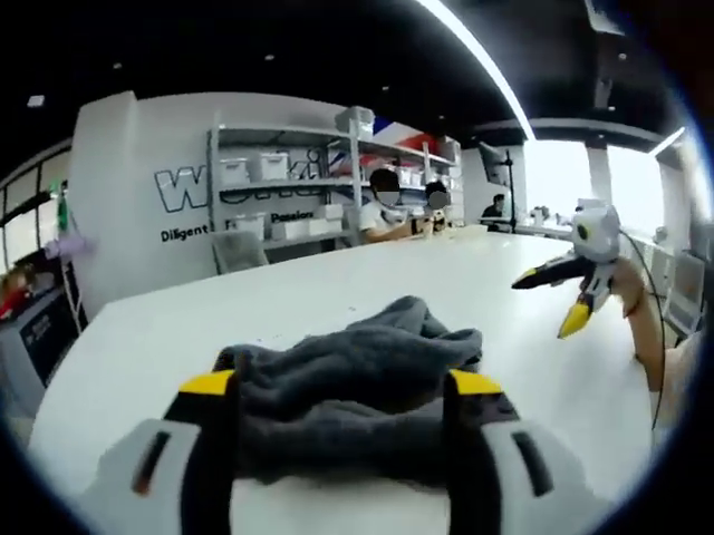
**Give the depth of the white table at <335, 272> relative to the camera. I need it in meters. Just the number.**
0.750

**Would you say the spot at <166, 310> sits under 0.21 m away from the camera?**
no

**For this photo, is the dark grey towel at <357, 361> or the spot at <494, 129> closer to the camera?**
dark grey towel at <357, 361>

**Which of these two is further from the camera: the spot at <264, 118>, the spot at <280, 453>?**
spot at <264, 118>

**Between the spot at <341, 318> and the spot at <528, 132>, which is further from where the shot was taken?**
spot at <528, 132>

**Would you say the spot at <233, 144> sits under 3 m away from the camera?**
yes

